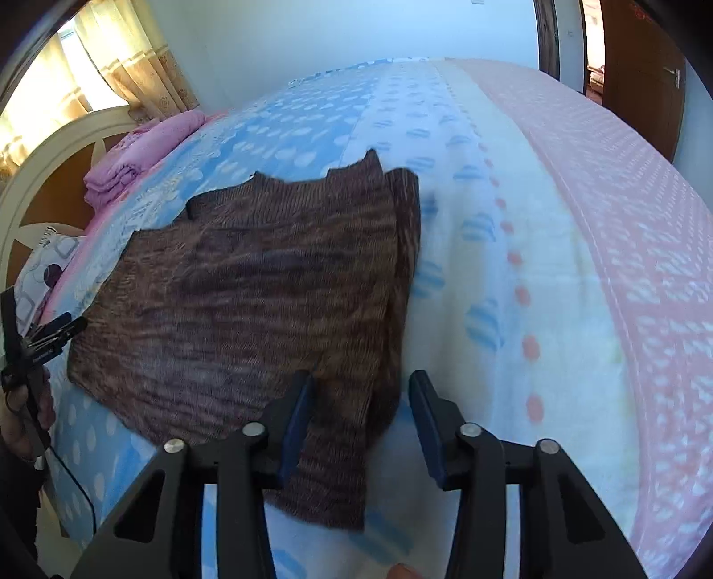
Of the two, the point at <323, 87> and the point at <385, 490>, the farther is the point at <323, 87>.
Relative to the camera, the point at <192, 373> sits at a depth of 151mm.
The camera sees the point at <162, 188> at a depth of 444mm.
From the lens, the point at <260, 205> is about 230mm away.
Of the point at <292, 92> and the point at <465, 98>, the one nearer the lens is the point at <465, 98>.
Taking depth into account, the point at <292, 92> and the point at <162, 188> are 542mm apart.
